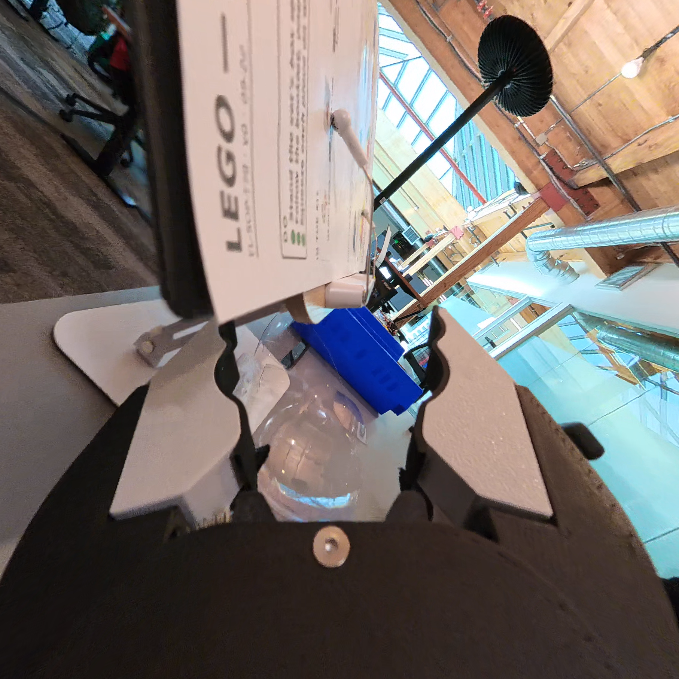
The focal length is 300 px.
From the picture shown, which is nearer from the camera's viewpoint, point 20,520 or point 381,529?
point 381,529

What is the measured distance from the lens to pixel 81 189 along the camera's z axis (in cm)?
165.0

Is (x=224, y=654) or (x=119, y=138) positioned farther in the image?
(x=119, y=138)

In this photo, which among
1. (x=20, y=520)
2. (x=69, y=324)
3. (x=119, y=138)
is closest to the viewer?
(x=20, y=520)

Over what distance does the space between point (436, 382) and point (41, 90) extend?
3332 mm

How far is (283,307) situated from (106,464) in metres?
0.149

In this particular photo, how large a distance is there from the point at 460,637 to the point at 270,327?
1.545 ft

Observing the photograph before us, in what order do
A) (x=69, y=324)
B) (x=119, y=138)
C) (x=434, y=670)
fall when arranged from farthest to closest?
(x=119, y=138) → (x=69, y=324) → (x=434, y=670)

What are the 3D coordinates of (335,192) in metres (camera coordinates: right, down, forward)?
(-0.002, -0.080, 0.163)

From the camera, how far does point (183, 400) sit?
0.081 metres

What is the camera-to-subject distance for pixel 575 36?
269.3 cm

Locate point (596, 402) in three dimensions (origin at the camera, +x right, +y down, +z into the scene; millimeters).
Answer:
(2186, 529, 2628)

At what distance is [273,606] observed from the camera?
4.3 centimetres

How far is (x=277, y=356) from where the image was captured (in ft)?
1.466

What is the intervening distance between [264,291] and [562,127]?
490.4 centimetres

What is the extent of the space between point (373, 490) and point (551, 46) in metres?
3.936

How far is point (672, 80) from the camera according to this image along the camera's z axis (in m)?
2.360

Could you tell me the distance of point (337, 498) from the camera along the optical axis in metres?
0.333

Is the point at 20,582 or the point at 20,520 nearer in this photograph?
the point at 20,582

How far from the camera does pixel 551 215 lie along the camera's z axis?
12.707 feet

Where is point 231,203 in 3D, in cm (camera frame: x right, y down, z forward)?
(-2.2, -2.7, 5.9)

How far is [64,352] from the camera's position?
20.2 centimetres
